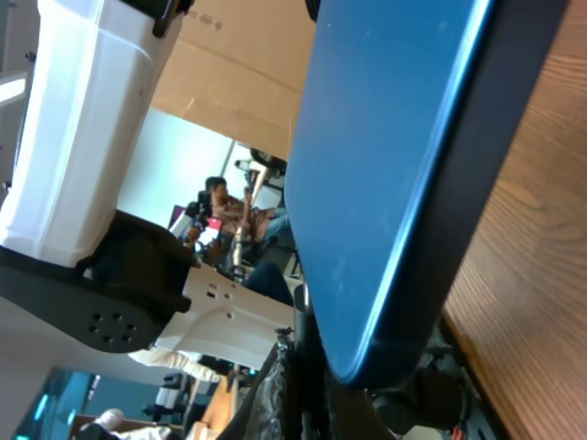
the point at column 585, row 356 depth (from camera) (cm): 34.2
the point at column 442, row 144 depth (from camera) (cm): 3.5
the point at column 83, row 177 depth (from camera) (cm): 24.5
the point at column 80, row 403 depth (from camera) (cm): 392.2
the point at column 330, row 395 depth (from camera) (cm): 6.8
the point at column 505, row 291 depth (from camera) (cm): 45.3
